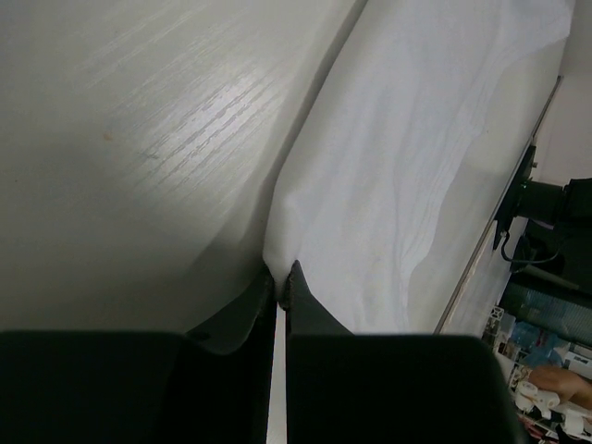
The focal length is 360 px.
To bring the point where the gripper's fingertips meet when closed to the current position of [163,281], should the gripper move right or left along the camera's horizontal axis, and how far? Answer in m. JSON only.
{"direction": "left", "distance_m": 0.034}

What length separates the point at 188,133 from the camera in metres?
0.102

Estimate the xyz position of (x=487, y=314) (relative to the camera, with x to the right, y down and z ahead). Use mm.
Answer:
(472, 221, 890)

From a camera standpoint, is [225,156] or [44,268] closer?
[44,268]

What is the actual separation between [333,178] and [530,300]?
5042 mm

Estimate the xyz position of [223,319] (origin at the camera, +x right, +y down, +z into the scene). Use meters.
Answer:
(-0.017, 0.022, 0.086)

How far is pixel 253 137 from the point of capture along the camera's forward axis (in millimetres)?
121

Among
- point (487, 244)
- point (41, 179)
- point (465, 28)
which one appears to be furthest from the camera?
point (487, 244)

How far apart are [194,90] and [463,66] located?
0.222m

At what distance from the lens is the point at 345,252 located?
18.3cm

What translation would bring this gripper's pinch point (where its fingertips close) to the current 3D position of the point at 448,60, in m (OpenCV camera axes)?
(0.101, -0.119, 0.075)

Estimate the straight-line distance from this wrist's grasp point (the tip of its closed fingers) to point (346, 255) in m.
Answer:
0.048

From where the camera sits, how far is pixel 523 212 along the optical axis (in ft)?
1.951

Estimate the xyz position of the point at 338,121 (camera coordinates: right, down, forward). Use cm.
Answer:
(1.7, -4.1, 14.3)

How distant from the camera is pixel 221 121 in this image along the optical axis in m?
0.109

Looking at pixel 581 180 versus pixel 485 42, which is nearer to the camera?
pixel 485 42

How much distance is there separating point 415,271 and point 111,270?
0.264m

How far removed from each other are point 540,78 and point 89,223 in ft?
2.086

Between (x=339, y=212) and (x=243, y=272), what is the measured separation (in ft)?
0.180

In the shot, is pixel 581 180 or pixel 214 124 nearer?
pixel 214 124

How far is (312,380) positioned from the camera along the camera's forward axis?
0.031 meters

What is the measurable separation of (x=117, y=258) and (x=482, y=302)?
774 millimetres

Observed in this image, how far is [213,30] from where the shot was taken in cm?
9.8

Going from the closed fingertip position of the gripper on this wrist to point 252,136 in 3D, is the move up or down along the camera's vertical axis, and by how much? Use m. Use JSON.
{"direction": "up", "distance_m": 0.046}

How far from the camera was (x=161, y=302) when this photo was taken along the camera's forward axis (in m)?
0.112

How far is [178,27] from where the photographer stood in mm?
91

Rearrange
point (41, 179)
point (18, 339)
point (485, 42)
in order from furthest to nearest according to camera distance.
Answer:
point (485, 42) > point (41, 179) > point (18, 339)
